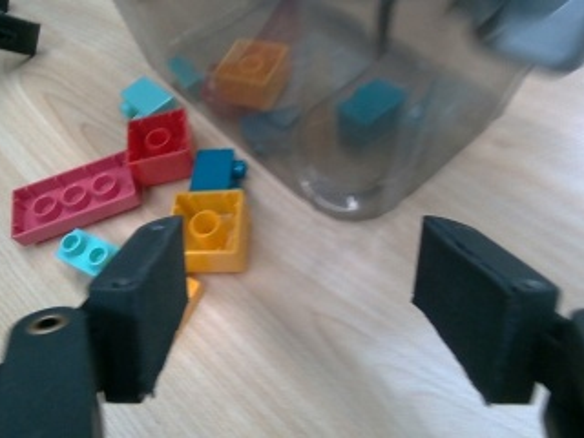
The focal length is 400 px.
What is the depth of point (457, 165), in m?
0.194
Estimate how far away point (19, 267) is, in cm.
19.8
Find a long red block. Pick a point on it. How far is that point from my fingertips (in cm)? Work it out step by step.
Where the fingertips would meet: at (300, 241), depth ≈ 11.2 cm
Long red block: at (59, 205), depth ≈ 20.3 cm
Forward = object depth − fingertip depth = 20.3 − 11.2 = 9.1 cm
Right of the fingertips ≈ -11.6 cm
Down from the fingertips ≈ -1.3 cm
Distance = √(forward² + right² + down²) = √(9.1² + (-11.6)² + (-1.3)²) = 14.8 cm
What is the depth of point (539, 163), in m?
0.188
